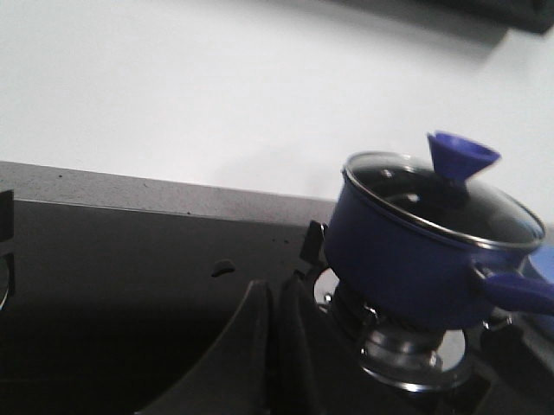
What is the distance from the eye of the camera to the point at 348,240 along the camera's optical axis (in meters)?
0.35

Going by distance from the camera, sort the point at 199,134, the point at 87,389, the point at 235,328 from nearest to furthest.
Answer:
1. the point at 235,328
2. the point at 87,389
3. the point at 199,134

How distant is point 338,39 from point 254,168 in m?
0.21

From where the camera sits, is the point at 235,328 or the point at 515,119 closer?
the point at 235,328

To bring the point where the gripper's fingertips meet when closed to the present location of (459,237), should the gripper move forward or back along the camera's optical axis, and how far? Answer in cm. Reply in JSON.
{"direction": "forward", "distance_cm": 17.5}

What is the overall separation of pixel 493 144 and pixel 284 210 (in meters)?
0.37

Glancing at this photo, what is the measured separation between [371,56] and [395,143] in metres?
0.14

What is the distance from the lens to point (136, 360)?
0.32 m

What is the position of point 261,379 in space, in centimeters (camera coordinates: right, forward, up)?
(-0.3, 7.0, -3.1)

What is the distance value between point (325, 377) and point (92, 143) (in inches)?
21.30

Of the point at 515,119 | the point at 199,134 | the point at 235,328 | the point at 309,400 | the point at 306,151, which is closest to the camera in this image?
the point at 309,400

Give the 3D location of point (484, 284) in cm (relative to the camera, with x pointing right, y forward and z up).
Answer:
(13.7, 28.5, -6.3)

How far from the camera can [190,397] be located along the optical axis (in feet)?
0.21

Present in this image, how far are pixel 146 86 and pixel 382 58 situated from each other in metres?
0.31

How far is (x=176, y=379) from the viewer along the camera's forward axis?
1.026 ft

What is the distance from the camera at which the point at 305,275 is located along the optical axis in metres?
0.47

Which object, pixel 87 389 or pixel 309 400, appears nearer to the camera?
pixel 309 400

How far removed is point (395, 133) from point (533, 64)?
9.00 inches

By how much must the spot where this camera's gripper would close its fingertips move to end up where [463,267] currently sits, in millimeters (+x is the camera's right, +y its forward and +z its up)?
(130, 184, -21)

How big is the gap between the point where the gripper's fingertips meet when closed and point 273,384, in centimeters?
2.0

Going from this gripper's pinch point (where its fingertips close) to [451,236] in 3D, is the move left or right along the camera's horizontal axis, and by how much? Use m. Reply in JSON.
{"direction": "right", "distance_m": 0.119}

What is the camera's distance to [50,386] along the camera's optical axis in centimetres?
28.8

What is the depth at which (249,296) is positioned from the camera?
3.98 inches

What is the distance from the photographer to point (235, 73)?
1.791ft

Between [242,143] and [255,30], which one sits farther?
[242,143]

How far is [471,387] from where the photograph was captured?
1.195ft

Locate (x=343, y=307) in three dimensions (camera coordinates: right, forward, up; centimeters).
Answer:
(6.2, 40.4, -11.1)
